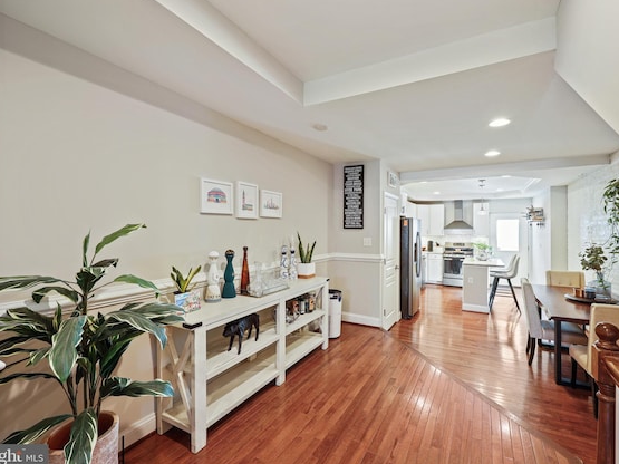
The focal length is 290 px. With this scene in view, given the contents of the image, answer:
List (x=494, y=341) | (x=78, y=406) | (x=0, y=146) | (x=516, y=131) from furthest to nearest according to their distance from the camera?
(x=494, y=341) > (x=516, y=131) > (x=78, y=406) > (x=0, y=146)

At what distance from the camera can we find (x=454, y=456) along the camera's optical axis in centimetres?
168

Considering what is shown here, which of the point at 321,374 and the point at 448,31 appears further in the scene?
the point at 321,374

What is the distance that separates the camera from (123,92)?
72.4 inches

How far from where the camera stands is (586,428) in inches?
74.0

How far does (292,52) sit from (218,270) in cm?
170

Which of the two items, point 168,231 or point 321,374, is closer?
point 168,231

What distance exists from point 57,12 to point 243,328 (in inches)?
80.3

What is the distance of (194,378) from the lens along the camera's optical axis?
177cm

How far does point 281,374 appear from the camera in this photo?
2520 millimetres

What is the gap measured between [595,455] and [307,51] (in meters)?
3.08

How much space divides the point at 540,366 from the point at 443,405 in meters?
1.46

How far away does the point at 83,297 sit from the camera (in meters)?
1.31

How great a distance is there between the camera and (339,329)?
3594 millimetres

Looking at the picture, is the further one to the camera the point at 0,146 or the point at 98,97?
the point at 98,97

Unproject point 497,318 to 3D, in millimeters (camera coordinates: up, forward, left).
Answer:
(-1389, 4437, -3038)

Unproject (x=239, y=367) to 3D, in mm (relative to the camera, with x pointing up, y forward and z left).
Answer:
(-1169, 2534, 596)

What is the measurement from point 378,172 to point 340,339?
2210mm

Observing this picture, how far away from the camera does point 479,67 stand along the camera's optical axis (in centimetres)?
159

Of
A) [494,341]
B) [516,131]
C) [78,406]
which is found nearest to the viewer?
[78,406]

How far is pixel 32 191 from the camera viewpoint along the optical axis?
1495 mm

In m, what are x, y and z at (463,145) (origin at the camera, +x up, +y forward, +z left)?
(0.97, 3.12, -1.74)

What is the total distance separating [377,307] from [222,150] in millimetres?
2754
